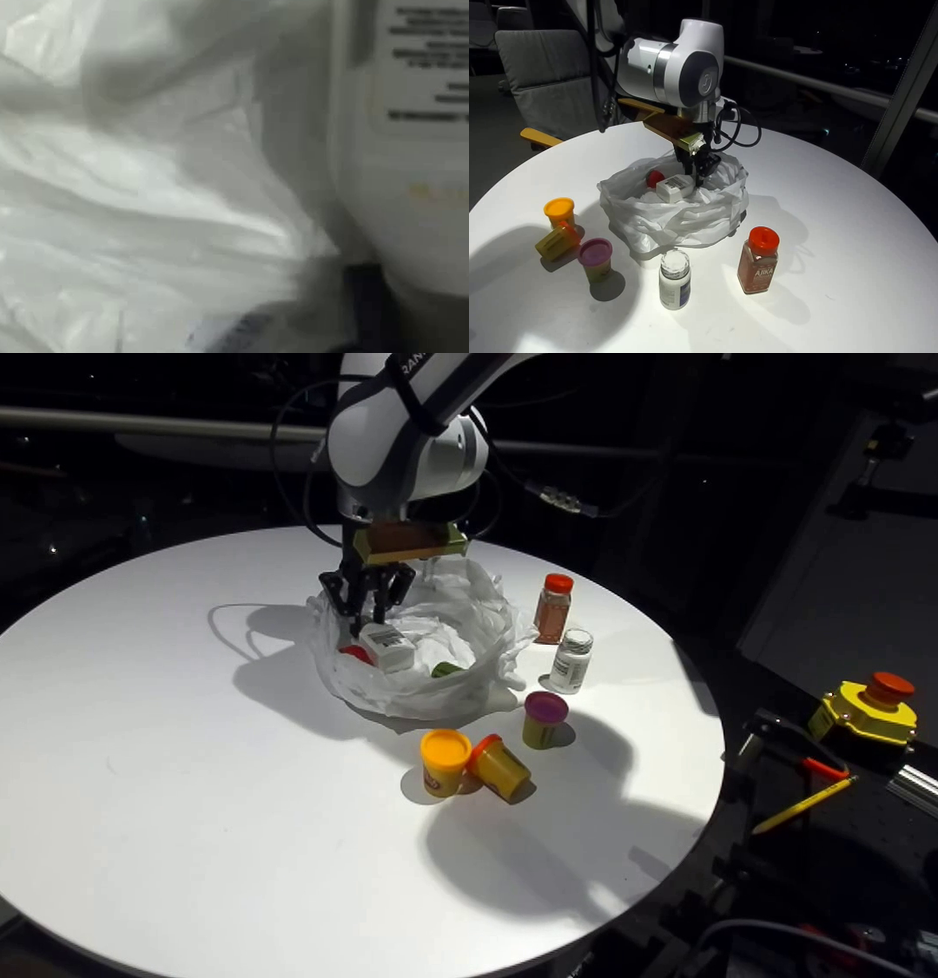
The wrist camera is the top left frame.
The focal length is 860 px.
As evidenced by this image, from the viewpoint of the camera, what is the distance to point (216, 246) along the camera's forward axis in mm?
167

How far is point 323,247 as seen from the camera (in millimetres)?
165

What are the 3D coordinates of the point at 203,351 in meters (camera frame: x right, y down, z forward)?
(-0.006, 0.035, 0.172)

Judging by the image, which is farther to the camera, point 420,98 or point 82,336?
point 82,336

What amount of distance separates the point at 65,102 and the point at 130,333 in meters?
0.047

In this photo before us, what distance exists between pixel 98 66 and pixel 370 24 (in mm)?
57

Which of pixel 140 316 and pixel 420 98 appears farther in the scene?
pixel 140 316

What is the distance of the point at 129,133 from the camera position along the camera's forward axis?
0.163m

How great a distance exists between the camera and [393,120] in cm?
13.1

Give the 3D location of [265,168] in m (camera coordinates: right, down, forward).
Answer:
(0.006, -0.002, 0.163)

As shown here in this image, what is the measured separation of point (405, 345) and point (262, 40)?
0.062m

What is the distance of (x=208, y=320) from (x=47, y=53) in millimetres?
59

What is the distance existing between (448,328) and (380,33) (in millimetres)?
54

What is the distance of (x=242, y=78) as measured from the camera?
15.9 centimetres

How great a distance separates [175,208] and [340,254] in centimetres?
3.3

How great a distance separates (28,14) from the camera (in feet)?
0.524

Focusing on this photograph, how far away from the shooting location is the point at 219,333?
17.1 centimetres

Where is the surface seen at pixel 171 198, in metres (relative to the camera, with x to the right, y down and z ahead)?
(-0.012, 0.004, 0.166)

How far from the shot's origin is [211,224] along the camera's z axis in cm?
16.6

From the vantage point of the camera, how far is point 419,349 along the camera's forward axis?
0.152 m
